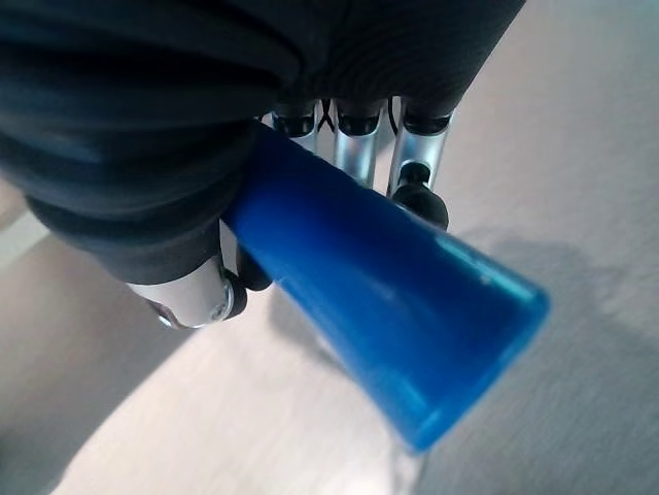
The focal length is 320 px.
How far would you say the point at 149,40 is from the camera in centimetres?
4.4

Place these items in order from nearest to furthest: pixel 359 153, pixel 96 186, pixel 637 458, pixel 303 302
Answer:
pixel 96 186 → pixel 303 302 → pixel 359 153 → pixel 637 458

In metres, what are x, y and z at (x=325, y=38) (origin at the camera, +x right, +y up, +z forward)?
(0.002, 0.042, 0.061)

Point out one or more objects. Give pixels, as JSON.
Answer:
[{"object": "blue handle", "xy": [382, 310]}]

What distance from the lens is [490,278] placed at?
0.229 ft

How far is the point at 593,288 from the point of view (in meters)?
0.351

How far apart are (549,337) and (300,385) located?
0.265m

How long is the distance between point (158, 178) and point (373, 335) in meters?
0.054

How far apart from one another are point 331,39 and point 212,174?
36 mm

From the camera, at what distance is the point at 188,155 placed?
0.211 ft

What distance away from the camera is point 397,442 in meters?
0.313

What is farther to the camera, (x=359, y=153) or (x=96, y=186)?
(x=359, y=153)

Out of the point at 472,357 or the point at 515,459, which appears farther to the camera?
the point at 515,459

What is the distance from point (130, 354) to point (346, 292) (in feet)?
1.431

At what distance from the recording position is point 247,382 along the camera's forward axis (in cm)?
37.1

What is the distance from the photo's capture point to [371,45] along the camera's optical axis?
71mm

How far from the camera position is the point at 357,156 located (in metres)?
0.144

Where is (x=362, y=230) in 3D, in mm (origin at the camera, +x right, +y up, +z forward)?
(12, 8, 79)
